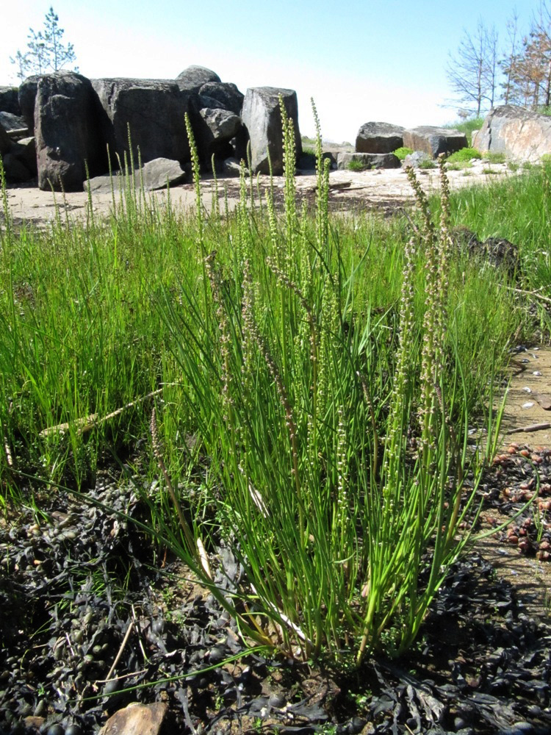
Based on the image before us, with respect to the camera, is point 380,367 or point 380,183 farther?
point 380,183

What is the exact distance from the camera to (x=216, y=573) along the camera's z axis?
173cm

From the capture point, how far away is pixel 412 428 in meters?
2.45

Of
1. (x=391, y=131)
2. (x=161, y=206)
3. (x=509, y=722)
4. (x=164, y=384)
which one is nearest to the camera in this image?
(x=509, y=722)

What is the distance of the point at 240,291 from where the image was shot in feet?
7.32

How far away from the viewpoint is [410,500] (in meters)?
1.38

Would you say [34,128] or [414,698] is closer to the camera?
[414,698]

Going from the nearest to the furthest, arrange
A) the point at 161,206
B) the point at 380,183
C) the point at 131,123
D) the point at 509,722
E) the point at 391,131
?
the point at 509,722
the point at 161,206
the point at 380,183
the point at 131,123
the point at 391,131

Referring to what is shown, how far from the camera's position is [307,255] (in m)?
1.65

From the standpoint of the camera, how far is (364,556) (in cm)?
159

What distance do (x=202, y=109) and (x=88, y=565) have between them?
13970 mm

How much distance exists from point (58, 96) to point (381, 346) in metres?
12.5

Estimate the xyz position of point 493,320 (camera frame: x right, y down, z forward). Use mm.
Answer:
(1103, -240, 3158)

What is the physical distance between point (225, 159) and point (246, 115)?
112 cm

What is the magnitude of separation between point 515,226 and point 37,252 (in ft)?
11.8

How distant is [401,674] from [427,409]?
2.09 ft

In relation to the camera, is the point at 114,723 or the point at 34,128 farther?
the point at 34,128

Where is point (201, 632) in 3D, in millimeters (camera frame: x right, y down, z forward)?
(-189, 677, 1595)

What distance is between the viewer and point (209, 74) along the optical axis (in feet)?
54.0

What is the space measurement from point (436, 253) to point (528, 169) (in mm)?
7742

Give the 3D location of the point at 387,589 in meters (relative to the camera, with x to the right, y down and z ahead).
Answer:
(0.26, 0.52, 1.47)

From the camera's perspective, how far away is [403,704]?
132 cm

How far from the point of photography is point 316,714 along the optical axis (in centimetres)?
131
